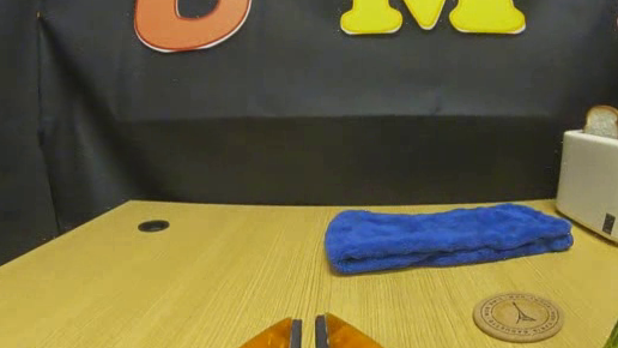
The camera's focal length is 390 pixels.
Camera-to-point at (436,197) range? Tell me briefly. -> Somewhere near 25.9 inches.
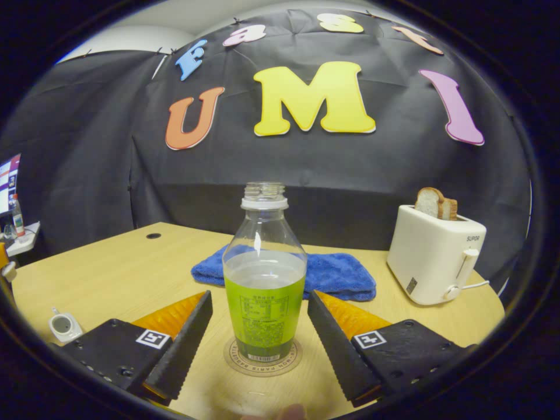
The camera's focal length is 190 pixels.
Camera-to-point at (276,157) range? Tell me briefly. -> Somewhere near 20.5 inches.
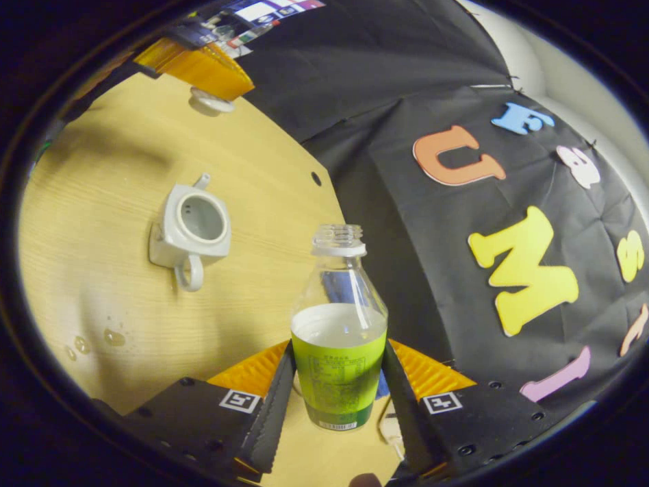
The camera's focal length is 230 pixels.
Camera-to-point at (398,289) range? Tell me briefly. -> Somewhere near 22.8 inches.
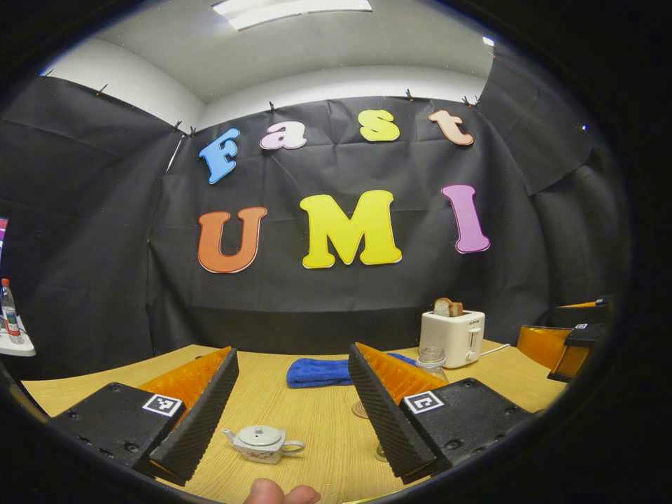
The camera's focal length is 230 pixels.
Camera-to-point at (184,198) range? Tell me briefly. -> Somewhere near 33.0 inches.
